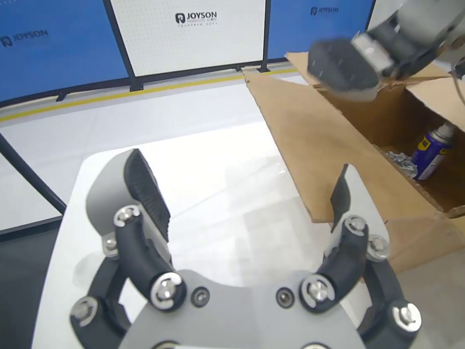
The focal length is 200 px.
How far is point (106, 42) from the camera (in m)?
1.774
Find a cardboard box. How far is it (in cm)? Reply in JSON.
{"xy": [319, 131], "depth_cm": 21.0}
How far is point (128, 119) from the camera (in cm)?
171.0
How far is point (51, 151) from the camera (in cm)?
140.1
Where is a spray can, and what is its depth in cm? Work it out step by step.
Location: (435, 145)
Endpoints: (420, 142), (443, 158)
Span in pixels = √((443 - 420)² + (158 - 142)²) = 28 px
Actual span ≈ 4.5 cm
Distance from the camera = focal length × actual span / span in pixels = 200 × 4.5 / 28 = 32.1 cm
